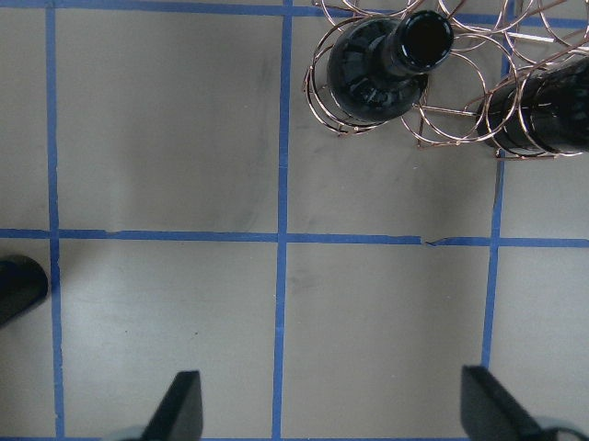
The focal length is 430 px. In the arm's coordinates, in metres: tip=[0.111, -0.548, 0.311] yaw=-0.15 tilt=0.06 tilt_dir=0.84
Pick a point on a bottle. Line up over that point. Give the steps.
Bottle: at (381, 60)
Spot straight below the gripper: (299, 260)
Gap right in the image ≈ 0.042 m
Gap up in the image ≈ 0.147 m
Image right, in the arm's axes = (cos(yaw), sin(yaw)) = (cos(-0.15), sin(-0.15)) = (0.989, -0.149)
Image up, in the arm's axes = (-sin(yaw), cos(yaw)) = (0.149, 0.989)
Move = gap right × image right + gap up × image up = 0.042 × (0.989, -0.149) + 0.147 × (0.149, 0.989) = (0.063, 0.139) m
Target = tip + move = (0.111, -0.548) + (0.063, 0.139) = (0.174, -0.409) m
Distance to move = √(0.063² + 0.139²) = 0.153 m
Lined up to begin with (within 0.02 m)? 0.153 ≥ 0.02, so no
